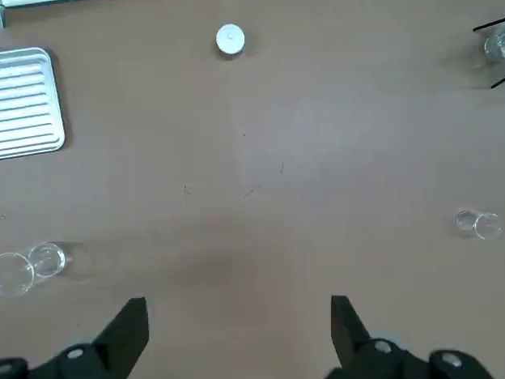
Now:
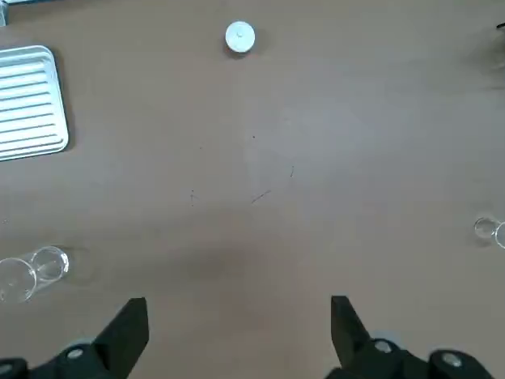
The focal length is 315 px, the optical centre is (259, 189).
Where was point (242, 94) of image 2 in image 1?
[233, 94]
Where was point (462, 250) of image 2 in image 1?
[445, 242]
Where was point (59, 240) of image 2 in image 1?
[57, 237]
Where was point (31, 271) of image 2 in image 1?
[28, 266]
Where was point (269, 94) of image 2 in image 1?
[258, 94]
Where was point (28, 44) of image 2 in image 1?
[26, 46]
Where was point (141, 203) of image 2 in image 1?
[136, 200]
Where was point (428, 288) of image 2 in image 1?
[413, 279]
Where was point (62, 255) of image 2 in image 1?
[59, 251]
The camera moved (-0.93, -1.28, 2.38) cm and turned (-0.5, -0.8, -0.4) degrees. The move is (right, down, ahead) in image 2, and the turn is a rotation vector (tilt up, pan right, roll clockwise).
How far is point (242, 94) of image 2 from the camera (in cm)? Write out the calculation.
In image 1: (233, 94)
Lens distortion: small
Without the rotation = (233, 94) rotated by (0.5, 0.8, 0.4) degrees = (238, 91)
Disparity in x = 238 - 242 = -4 px, too small to triangulate
Depth by eye ≈ 58.8 cm
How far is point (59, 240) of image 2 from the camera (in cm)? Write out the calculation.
In image 1: (57, 237)
Lens distortion: small
Without the rotation = (57, 237) rotated by (0.5, 0.8, 0.4) degrees = (63, 232)
Disparity in y = 232 - 240 = -8 px, too small to triangulate
Depth by eye ≈ 61.3 cm
